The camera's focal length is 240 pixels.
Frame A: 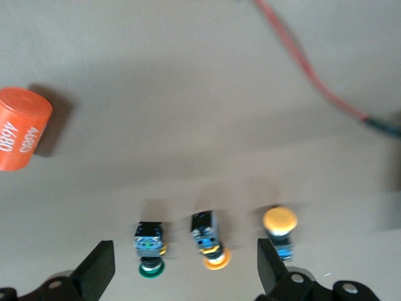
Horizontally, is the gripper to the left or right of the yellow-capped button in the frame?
Left
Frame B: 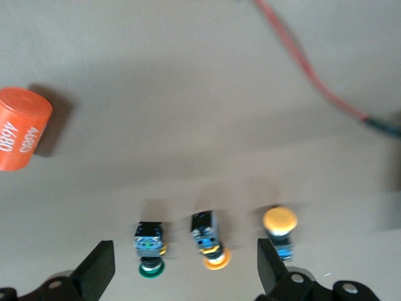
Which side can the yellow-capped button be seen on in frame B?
Right
